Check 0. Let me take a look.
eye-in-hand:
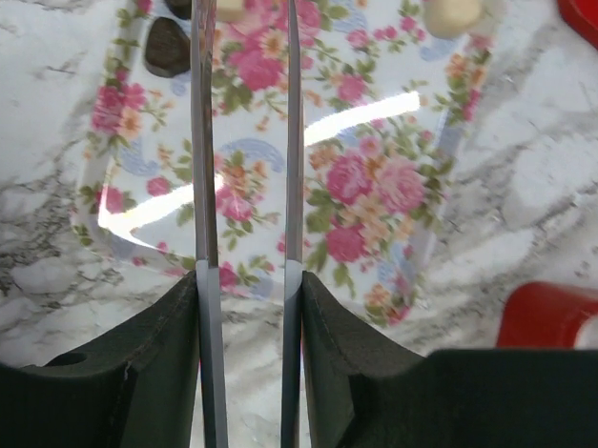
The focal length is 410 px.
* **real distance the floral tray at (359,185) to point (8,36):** 23 cm
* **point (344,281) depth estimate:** 27 cm
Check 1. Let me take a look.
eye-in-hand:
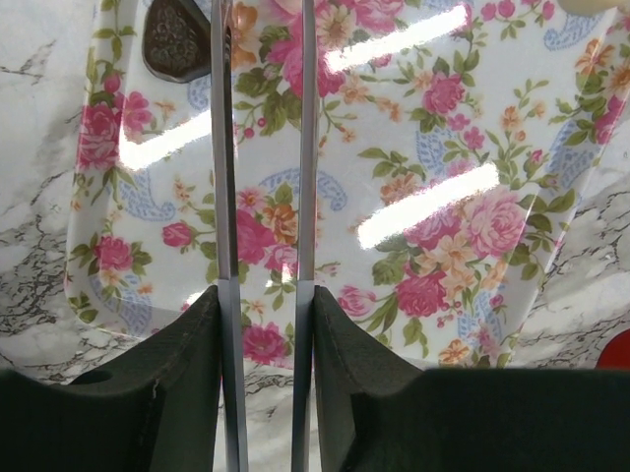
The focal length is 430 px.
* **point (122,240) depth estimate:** 19 cm
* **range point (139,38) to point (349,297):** 15 cm
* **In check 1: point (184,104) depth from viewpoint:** 18 cm
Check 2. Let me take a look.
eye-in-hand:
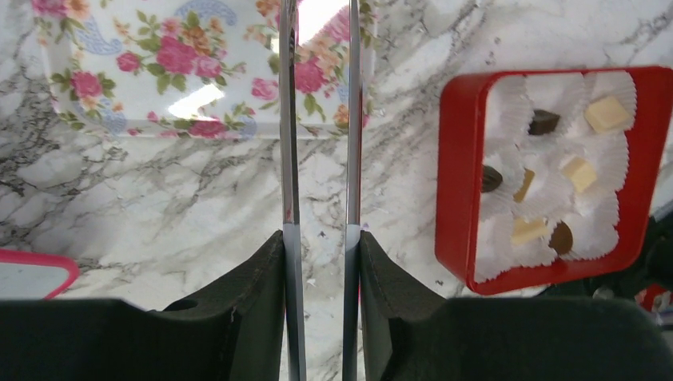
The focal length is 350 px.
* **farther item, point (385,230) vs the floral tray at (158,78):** point (385,230)
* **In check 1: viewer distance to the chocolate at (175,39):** 15 cm
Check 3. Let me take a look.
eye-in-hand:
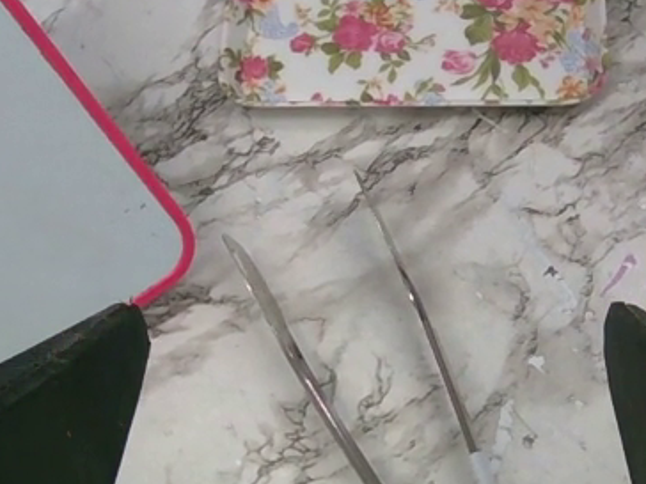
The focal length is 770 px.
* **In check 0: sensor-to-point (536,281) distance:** 28 cm
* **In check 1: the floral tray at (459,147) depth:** 20 cm
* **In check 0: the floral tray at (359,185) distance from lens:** 26 cm
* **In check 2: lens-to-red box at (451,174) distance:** 29 cm
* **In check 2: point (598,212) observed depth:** 34 cm
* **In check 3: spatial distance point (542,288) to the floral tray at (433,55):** 15 cm
